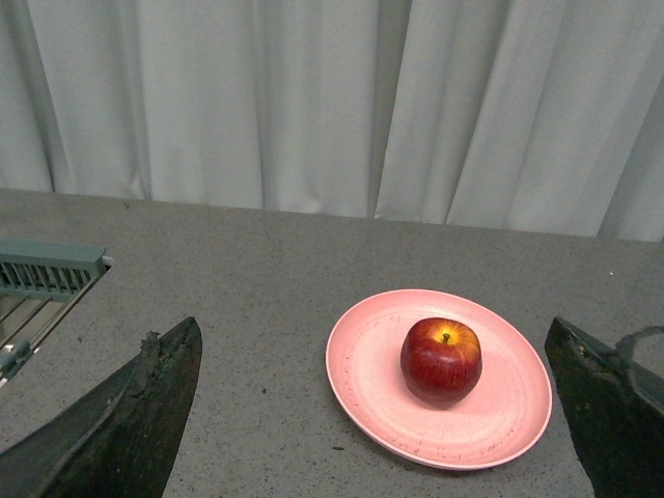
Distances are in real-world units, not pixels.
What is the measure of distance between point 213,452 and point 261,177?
47.6cm

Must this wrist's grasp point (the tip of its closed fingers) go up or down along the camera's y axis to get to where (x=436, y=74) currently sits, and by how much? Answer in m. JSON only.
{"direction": "up", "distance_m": 0.281}

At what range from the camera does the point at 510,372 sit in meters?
0.444

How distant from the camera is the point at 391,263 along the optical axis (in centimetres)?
63.1

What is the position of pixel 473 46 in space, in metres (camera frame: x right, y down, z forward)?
(0.202, -0.296, 0.583)

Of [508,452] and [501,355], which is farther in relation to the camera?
[501,355]

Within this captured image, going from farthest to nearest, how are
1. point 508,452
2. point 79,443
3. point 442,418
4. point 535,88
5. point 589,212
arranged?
point 589,212 > point 535,88 > point 442,418 > point 508,452 > point 79,443

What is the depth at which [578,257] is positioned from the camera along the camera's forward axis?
677mm

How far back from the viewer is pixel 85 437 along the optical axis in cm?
6.2

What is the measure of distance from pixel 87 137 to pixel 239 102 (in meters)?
0.281

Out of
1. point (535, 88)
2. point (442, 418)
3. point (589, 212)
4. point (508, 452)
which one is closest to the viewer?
point (508, 452)

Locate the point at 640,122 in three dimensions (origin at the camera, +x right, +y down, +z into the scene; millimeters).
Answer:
(469, -201, 622)

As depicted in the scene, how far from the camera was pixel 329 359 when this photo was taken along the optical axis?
42.5 cm

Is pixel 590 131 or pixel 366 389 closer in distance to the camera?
pixel 366 389

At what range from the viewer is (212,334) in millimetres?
484

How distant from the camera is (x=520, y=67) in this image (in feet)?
1.899

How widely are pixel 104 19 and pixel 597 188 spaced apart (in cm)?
81.5

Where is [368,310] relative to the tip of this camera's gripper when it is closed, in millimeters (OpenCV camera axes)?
(35, 48, 397)

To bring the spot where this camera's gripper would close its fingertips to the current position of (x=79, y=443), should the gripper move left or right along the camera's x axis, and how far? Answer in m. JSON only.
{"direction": "left", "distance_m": 0.048}

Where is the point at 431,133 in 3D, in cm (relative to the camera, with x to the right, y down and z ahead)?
(15.6, -19.1, 64.6)

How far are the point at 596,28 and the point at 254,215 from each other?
57.9 centimetres

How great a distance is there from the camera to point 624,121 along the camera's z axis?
0.618m

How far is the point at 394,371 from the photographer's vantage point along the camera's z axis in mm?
443

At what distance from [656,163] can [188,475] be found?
79.8cm

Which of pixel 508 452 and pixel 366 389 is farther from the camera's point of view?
pixel 366 389

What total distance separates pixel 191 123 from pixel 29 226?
1.022 ft

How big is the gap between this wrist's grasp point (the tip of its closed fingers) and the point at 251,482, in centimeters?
30.5
